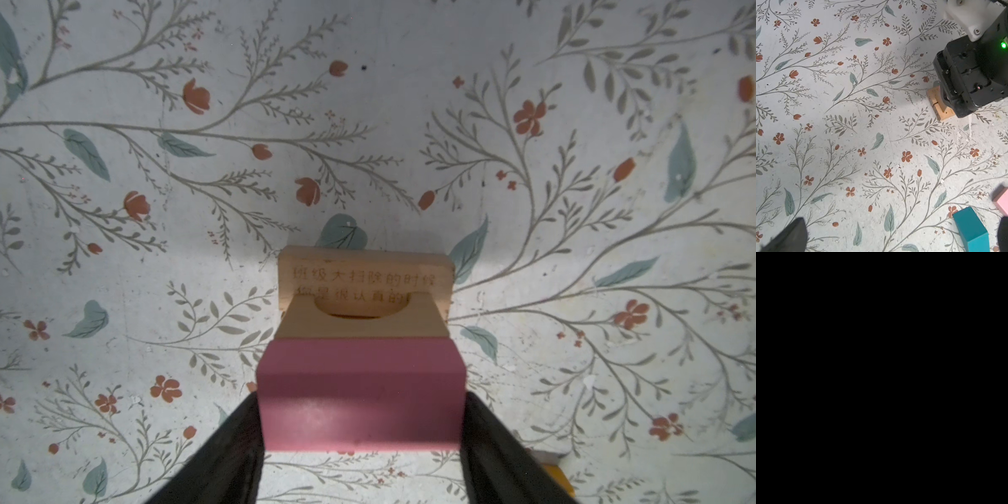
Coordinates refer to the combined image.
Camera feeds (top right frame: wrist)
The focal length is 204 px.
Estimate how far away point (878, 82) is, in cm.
35.1
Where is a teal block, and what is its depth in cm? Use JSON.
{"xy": [971, 234], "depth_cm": 25.5}
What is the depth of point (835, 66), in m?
0.359
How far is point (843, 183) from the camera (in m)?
0.295
